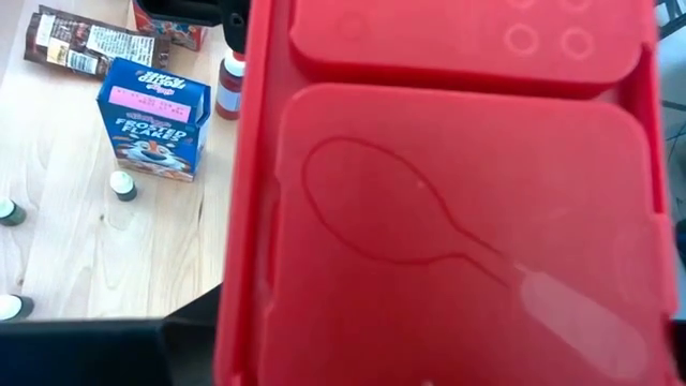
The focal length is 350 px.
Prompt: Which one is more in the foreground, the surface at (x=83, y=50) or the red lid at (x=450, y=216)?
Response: red lid at (x=450, y=216)

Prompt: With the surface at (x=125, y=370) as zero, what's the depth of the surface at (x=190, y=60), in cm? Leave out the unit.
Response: 39.3

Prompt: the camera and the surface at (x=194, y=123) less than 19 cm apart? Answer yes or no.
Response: no

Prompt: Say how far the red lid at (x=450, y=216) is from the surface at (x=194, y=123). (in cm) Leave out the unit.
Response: 26.7

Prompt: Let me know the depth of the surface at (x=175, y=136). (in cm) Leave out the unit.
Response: 29.3

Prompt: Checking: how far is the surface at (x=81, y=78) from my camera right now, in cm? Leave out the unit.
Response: 36.9

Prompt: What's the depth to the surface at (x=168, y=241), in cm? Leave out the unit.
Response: 34.7

